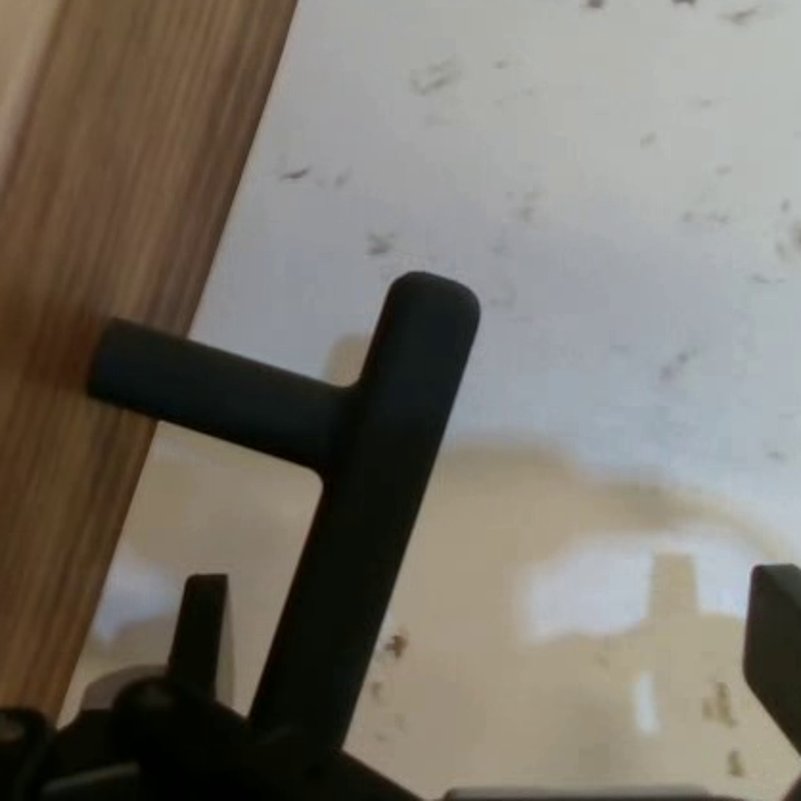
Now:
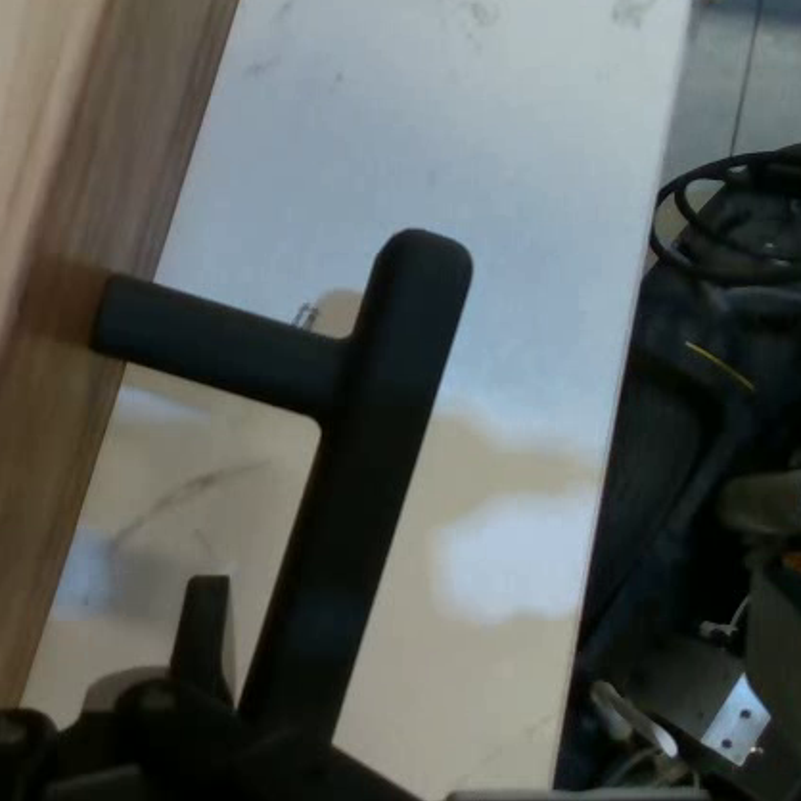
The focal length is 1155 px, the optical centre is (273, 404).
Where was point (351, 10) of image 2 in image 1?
out of view
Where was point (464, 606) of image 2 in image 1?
out of view
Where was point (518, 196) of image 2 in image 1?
out of view
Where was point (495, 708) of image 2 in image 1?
out of view
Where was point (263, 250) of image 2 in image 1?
out of view
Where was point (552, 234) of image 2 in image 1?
out of view
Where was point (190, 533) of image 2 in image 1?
out of view
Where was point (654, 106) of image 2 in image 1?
out of view
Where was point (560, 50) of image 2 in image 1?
out of view
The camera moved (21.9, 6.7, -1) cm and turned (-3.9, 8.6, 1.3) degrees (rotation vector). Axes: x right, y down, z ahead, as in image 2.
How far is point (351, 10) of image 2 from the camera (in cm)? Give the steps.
Match in image 1: out of view, so can't triangulate
Depth ≈ 25.4 cm
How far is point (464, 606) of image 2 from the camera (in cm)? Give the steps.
Match in image 1: out of view, so can't triangulate
Depth ≈ 24.7 cm
